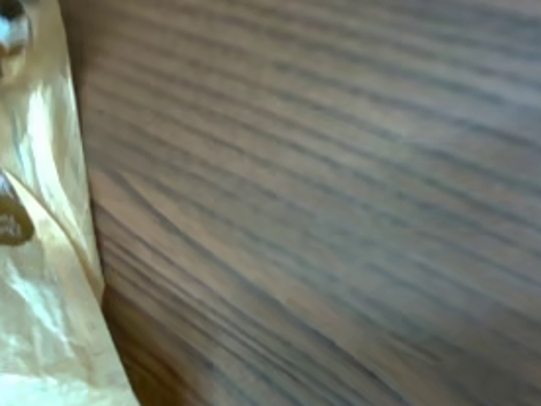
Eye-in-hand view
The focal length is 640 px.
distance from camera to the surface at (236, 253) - 207 mm
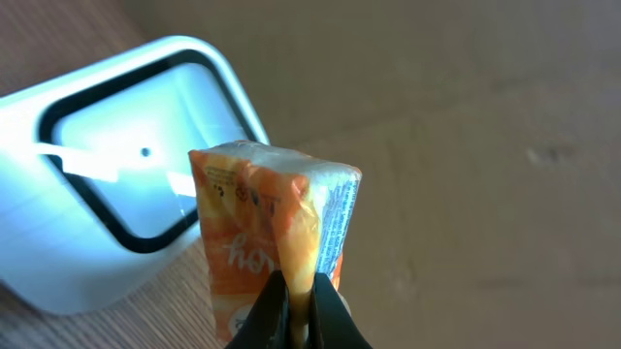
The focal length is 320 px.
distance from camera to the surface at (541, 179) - 178 mm
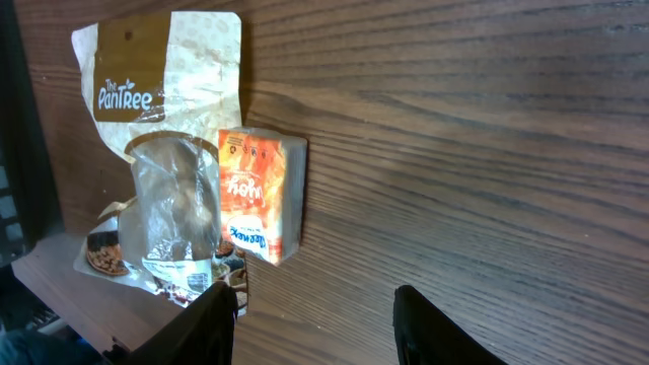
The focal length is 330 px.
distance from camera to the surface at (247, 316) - 270 mm
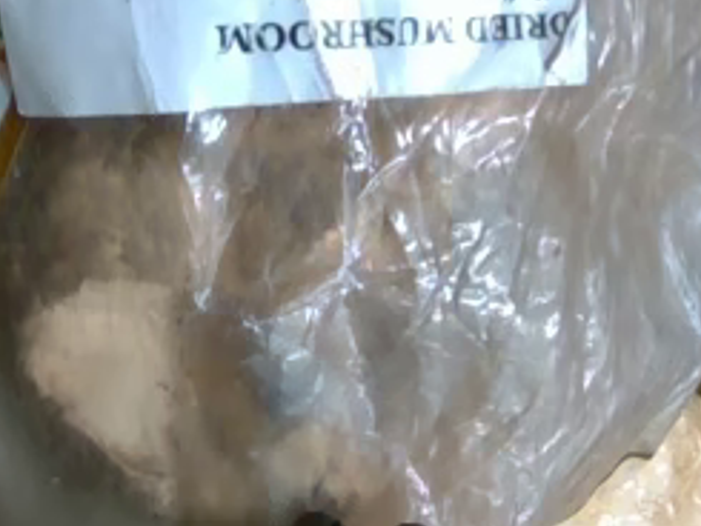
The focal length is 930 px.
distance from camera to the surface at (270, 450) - 104 mm
